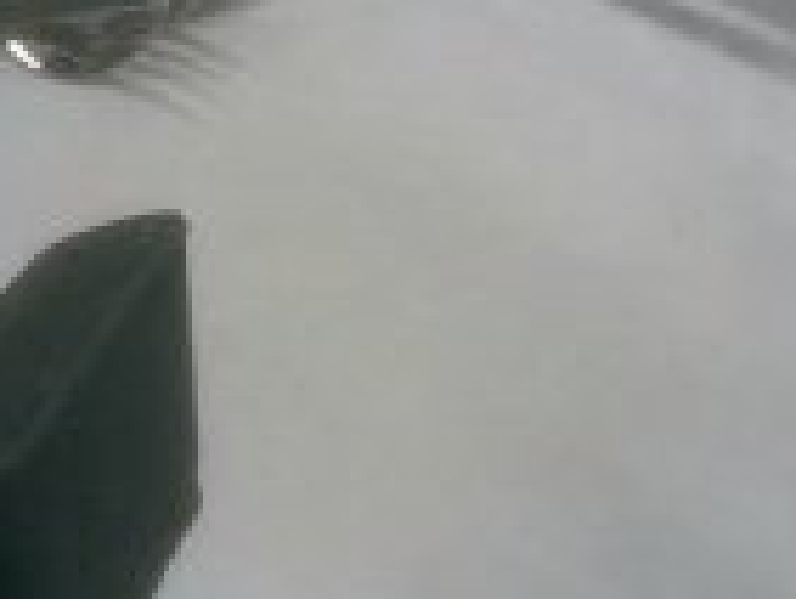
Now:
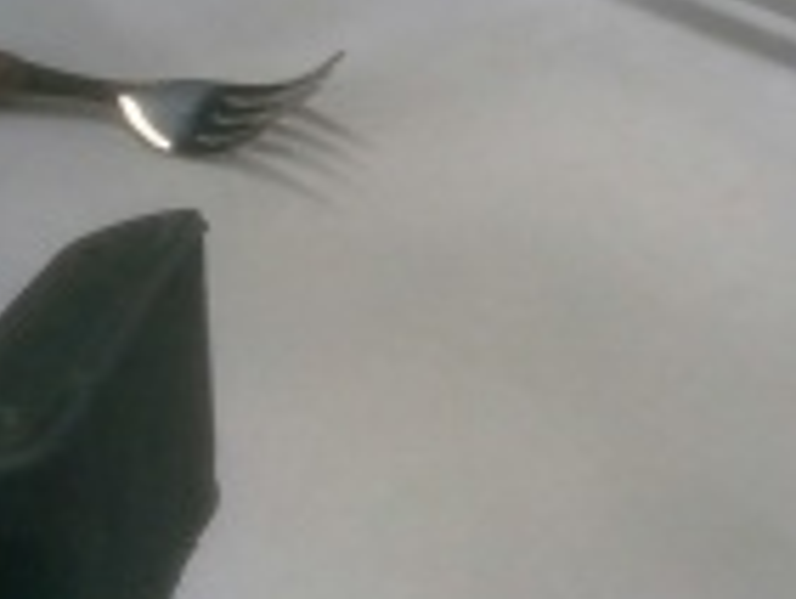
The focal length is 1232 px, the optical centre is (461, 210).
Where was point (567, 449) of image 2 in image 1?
[407, 368]
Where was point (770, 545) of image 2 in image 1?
[591, 459]
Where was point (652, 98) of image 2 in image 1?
[514, 43]
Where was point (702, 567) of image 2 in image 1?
[526, 479]
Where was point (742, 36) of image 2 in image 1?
out of view
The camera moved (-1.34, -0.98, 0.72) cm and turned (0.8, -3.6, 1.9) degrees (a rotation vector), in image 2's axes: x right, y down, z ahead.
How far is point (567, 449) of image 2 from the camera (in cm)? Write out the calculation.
Same point in image 1: (407, 368)
Lens distortion: small
With the camera's turn undone = (407, 368) rotated by (-0.8, 3.6, -1.9) degrees = (490, 386)
Disparity in x = 490 - 567 = -77 px
Pixels from centre = 490 - 461 = 29 px
Depth = (focal length * move right - pixels from centre * move ahead) / disparity = (1232 * (-1.34) - 29 * 0.72) / (-77) = (-1650.88 - 20.88) / (-77) = -1671.76 / (-77) = 21.7 cm
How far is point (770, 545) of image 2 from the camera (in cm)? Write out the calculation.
Same point in image 1: (591, 459)
Lens distortion: small
With the camera's turn undone = (591, 459) rotated by (-0.8, 3.6, -1.9) degrees = (679, 473)
Disparity in x = 679 - 770 = -91 px
Pixels from centre = 679 - 461 = 218 px
Depth = (focal length * move right - pixels from centre * move ahead) / disparity = (1232 * (-1.34) - 218 * 0.72) / (-91) = (-1650.88 - 156.96) / (-91) = -1807.84 / (-91) = 19.9 cm
